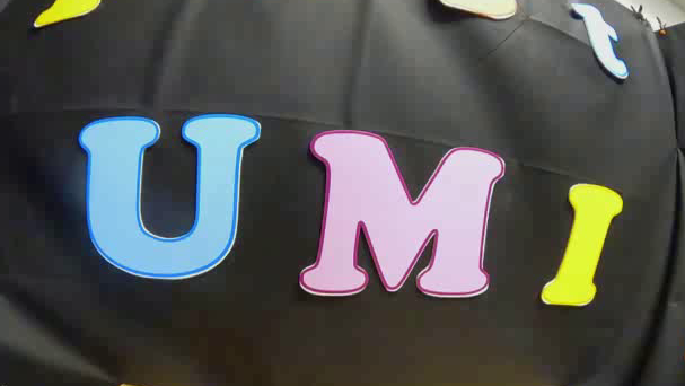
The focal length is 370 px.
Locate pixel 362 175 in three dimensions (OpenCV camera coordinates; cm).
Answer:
(3.4, -3.4, 60.9)

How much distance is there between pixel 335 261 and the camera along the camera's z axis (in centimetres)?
59.8

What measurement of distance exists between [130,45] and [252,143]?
13.76 inches

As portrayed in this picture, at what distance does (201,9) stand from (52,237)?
21.85 inches

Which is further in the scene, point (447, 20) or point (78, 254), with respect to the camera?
point (447, 20)

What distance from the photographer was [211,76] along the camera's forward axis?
1.886 ft

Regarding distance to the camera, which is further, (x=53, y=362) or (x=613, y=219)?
(x=613, y=219)

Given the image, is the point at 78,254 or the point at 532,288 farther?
the point at 532,288

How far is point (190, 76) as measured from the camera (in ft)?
1.867

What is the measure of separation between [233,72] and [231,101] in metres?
0.061

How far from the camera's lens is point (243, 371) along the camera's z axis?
0.582 metres

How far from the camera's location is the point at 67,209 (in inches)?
20.62

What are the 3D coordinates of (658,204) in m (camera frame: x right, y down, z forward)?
(0.817, -0.017, 0.678)

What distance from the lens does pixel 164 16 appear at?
564mm

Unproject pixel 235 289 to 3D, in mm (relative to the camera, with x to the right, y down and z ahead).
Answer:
(-187, 183, 582)

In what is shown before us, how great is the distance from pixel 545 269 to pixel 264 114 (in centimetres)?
62.8

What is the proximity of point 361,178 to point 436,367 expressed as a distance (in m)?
0.437

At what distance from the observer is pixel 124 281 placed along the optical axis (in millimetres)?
550

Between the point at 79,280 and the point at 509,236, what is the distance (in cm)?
82.3

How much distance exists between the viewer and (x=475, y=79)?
0.646 meters

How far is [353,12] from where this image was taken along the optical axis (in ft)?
2.016
